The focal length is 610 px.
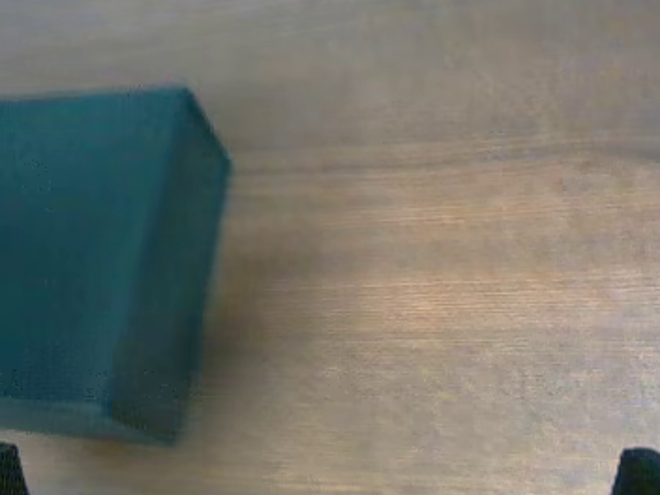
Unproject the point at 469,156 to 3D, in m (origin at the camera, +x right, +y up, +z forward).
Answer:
(0.086, 0.056, 0.379)

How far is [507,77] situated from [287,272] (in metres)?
0.192

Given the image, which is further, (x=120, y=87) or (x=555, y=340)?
(x=120, y=87)

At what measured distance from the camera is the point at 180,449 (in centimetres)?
33.2

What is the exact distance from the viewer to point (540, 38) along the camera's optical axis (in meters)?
0.409

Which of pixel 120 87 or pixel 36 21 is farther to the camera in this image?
pixel 36 21

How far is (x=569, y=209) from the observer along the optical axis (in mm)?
350

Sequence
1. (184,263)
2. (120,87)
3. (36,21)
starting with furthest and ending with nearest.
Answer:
(36,21) > (120,87) > (184,263)

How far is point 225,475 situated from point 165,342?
0.078 metres

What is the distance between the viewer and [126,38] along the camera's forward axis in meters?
0.493

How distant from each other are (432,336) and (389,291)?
0.036 meters

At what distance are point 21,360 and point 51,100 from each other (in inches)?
6.29

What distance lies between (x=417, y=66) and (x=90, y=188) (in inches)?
9.09

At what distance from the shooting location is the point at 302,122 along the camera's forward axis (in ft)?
1.368

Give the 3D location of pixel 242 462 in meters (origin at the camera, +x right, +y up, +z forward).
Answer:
(-0.047, -0.115, 0.323)

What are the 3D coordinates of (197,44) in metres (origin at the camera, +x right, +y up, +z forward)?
(-0.103, 0.158, 0.472)

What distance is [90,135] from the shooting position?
33.4 centimetres

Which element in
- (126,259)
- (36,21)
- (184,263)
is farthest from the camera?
(36,21)

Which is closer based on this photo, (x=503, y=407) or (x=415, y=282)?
(x=503, y=407)

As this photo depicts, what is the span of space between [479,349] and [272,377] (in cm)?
11.4

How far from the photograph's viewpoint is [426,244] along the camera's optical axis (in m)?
0.358

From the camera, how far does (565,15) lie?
1.359 ft

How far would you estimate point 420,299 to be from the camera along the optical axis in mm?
344
